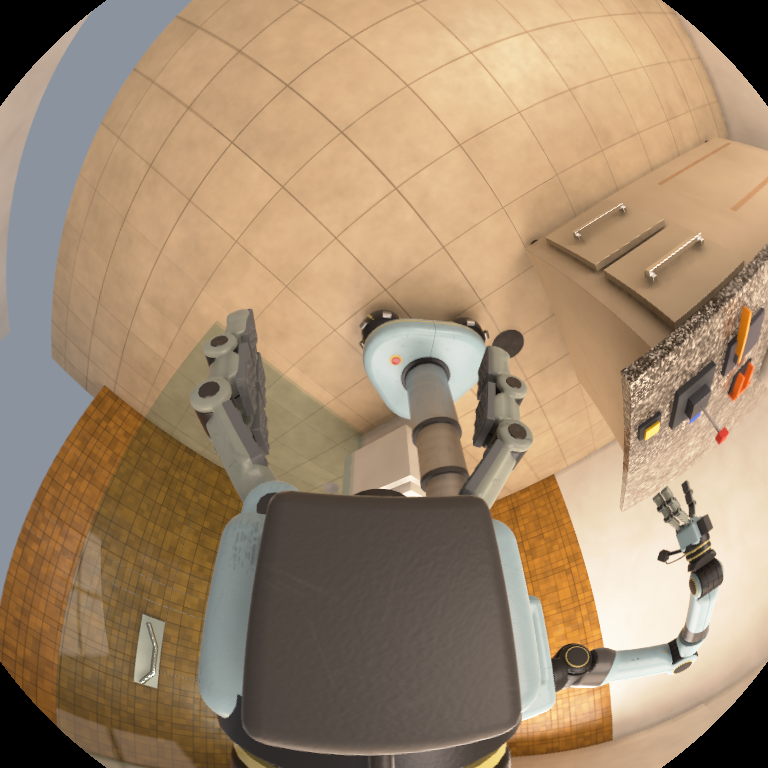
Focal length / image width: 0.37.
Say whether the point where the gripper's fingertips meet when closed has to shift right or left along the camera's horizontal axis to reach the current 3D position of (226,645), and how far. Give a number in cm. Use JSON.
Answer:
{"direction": "left", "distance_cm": 2.1}

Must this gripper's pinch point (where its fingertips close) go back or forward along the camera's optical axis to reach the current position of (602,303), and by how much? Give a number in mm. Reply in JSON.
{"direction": "forward", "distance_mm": 436}

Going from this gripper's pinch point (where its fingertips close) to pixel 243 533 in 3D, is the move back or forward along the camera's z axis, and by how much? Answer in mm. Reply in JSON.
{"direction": "back", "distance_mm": 98}

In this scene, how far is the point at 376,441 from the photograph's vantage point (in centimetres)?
150.2

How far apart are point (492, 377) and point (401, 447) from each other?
126.1 centimetres

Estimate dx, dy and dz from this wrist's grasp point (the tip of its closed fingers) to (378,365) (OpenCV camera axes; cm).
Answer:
(-1.5, -5.3, 94.1)

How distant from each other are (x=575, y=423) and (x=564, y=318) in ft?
3.740

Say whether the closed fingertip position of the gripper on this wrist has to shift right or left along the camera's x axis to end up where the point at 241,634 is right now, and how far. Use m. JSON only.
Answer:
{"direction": "left", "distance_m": 0.018}

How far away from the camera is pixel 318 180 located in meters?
0.842

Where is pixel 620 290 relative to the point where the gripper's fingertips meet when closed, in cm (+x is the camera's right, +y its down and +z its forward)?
(64.0, -23.4, 40.7)

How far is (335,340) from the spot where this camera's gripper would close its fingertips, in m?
1.199

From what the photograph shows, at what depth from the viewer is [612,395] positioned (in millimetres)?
873

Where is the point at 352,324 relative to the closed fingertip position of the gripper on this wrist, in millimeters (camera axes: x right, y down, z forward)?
(-135, -250, 1112)

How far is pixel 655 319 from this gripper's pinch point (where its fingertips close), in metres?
0.718

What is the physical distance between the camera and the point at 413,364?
107.7cm

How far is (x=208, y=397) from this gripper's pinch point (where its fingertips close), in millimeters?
85

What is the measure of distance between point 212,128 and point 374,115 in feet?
2.050

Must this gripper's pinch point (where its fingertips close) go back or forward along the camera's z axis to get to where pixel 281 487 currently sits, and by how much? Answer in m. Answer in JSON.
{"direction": "back", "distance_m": 0.085}

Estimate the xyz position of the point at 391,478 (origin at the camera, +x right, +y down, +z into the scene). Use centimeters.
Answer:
(3.4, 43.4, 126.4)

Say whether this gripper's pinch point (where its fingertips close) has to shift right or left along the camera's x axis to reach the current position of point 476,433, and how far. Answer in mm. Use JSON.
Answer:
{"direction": "right", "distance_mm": 44}
